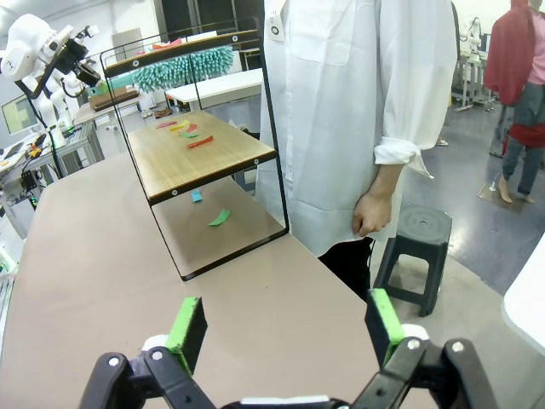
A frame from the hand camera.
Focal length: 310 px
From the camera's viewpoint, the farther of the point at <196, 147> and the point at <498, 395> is the point at <498, 395>.
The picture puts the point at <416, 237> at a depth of 114 centimetres.
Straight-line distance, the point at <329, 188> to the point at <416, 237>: 69 centimetres.
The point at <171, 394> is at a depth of 8 centimetres.
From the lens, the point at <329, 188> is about 64 centimetres away.
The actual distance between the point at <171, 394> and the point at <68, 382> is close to 41 centimetres.
